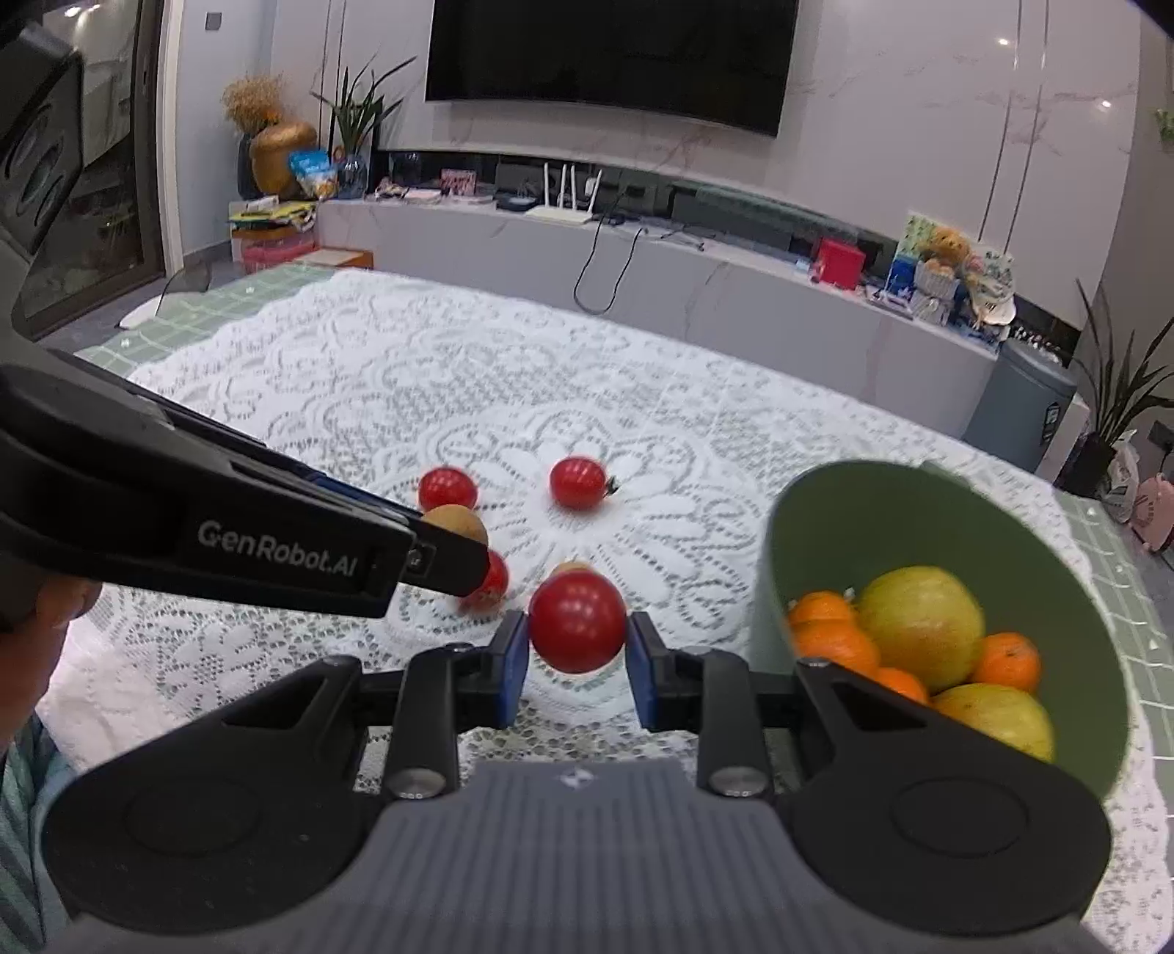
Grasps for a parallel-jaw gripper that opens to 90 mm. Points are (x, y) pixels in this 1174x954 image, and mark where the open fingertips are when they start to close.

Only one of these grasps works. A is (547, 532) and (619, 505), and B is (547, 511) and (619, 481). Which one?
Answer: B

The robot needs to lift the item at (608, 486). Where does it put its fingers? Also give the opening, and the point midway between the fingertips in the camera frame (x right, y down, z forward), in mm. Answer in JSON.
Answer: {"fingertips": [[523, 494], [641, 500]], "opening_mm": 68, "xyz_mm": [2, 2, 316]}

